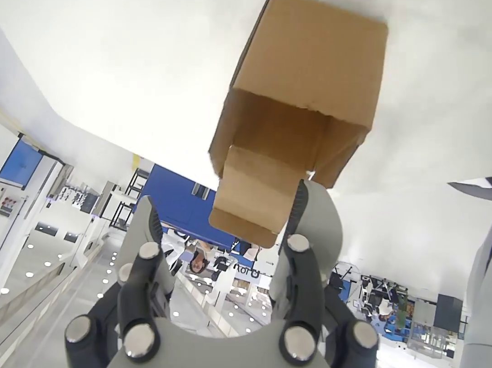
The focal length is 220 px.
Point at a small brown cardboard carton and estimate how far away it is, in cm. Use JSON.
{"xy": [319, 69], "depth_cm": 12.4}
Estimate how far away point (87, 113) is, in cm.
42.6
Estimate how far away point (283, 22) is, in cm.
12.8
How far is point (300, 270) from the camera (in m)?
0.08
